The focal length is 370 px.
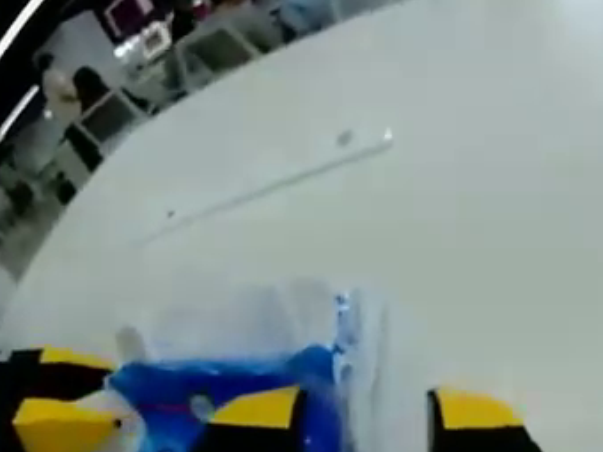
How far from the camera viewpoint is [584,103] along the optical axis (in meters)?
0.207

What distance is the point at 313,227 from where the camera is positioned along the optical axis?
25.5 centimetres

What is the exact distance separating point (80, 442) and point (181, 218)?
26.4 cm

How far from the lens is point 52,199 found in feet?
12.983

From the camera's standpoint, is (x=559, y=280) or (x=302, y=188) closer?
(x=559, y=280)

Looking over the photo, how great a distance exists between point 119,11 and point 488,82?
359.3 centimetres

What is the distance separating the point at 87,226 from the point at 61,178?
424.7 cm

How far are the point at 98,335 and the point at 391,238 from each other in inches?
10.67

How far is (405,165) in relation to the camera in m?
0.254

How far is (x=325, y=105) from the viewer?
40.4 centimetres

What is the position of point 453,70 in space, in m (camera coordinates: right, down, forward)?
(0.148, -0.159, 0.333)

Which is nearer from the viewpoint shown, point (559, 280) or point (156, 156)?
point (559, 280)

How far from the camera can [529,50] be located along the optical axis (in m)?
0.298

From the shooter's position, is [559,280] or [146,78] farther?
[146,78]

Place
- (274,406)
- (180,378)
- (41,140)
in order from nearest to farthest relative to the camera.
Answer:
(274,406) → (180,378) → (41,140)

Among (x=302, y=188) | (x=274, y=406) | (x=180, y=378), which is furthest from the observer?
(x=302, y=188)

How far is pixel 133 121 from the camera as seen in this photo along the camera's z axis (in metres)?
2.413

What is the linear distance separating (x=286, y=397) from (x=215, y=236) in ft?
0.749

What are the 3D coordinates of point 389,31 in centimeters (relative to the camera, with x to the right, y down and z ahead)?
(13.2, -31.6, 53.9)

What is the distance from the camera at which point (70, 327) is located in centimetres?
34.3

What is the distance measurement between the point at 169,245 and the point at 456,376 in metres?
0.285

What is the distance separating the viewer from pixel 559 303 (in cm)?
13.1

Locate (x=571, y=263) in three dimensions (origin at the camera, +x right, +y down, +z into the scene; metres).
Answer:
(0.123, 0.017, 0.140)
